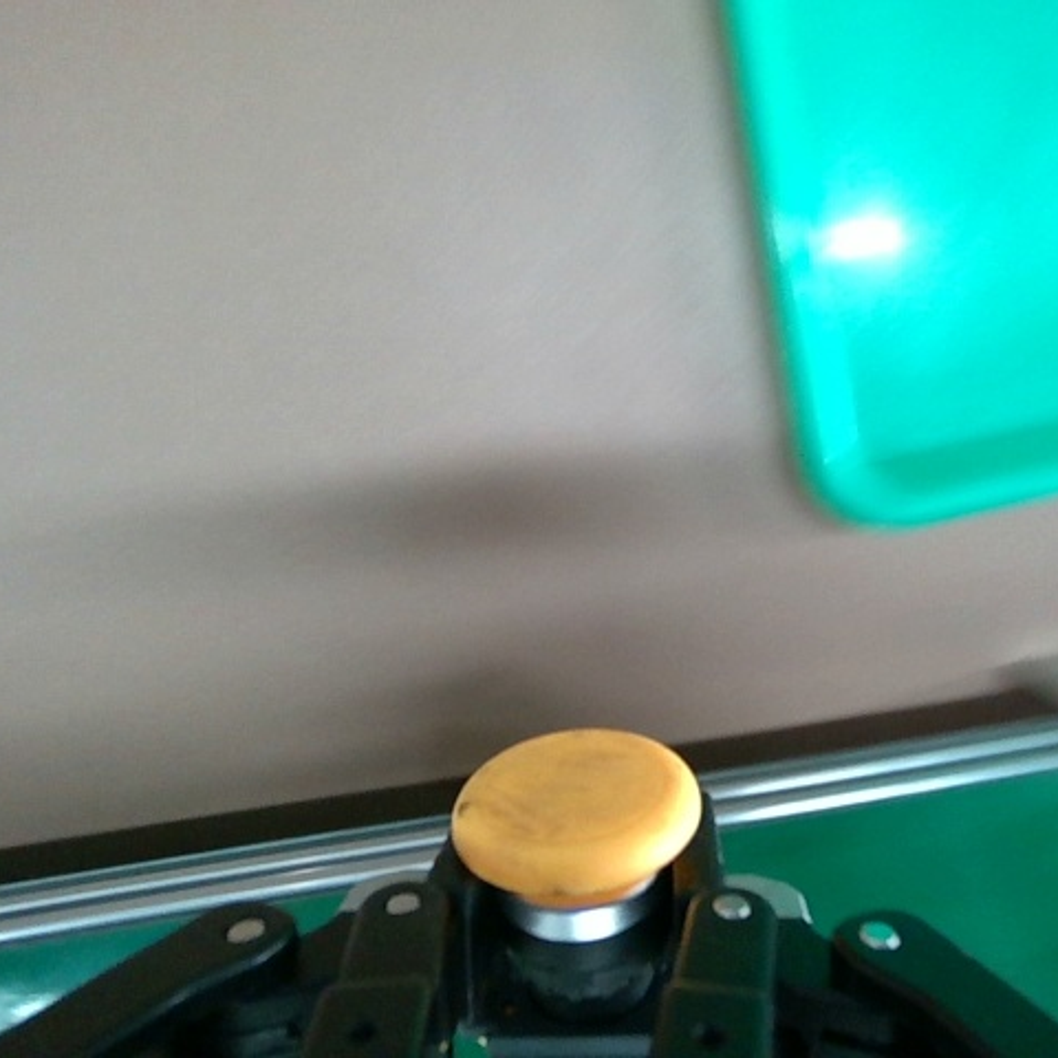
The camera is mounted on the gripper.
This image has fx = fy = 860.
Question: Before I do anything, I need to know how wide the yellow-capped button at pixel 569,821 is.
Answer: 3.8 centimetres

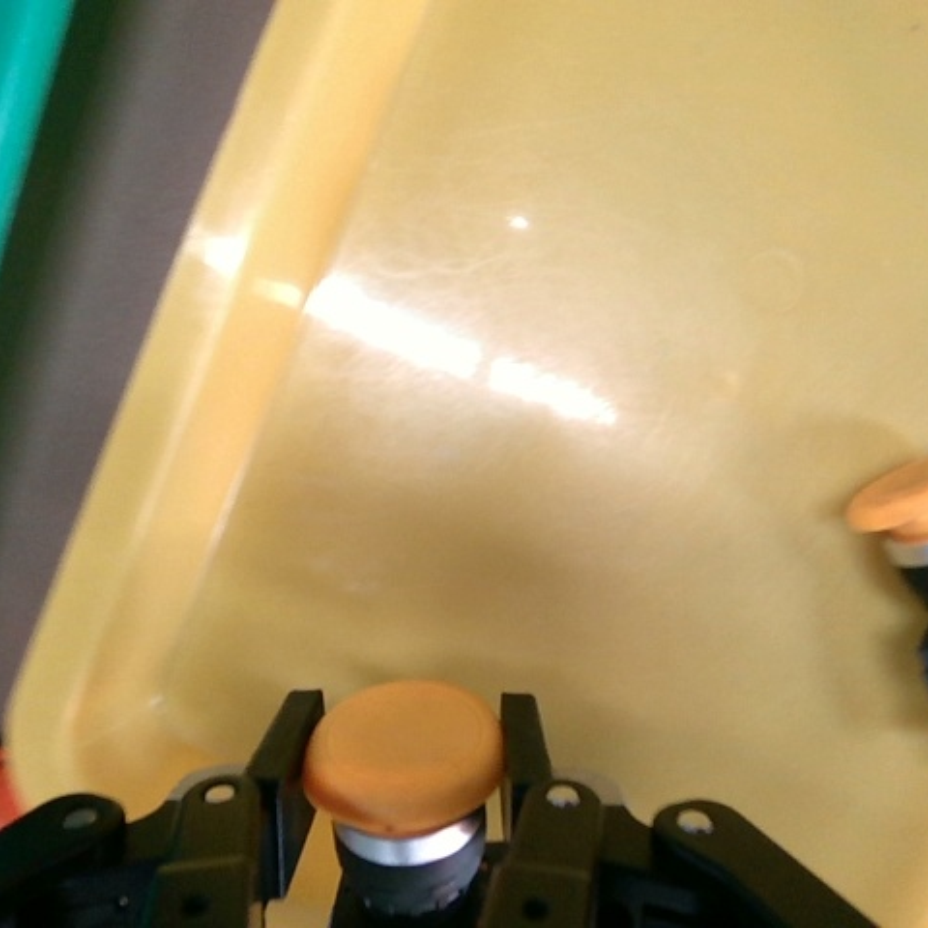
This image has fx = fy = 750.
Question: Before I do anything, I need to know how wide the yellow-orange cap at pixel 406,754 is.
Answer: 3.4 centimetres

